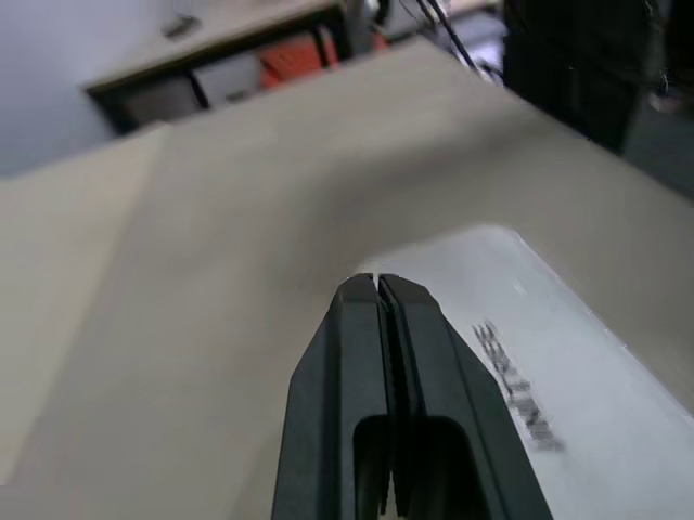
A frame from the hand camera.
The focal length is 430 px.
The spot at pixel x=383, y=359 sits three inches from the camera.
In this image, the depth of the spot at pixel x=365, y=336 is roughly three inches.
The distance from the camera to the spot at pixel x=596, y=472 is four inches.
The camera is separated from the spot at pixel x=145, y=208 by fifteen inches.
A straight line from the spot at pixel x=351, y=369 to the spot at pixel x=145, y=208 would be fourteen inches long.
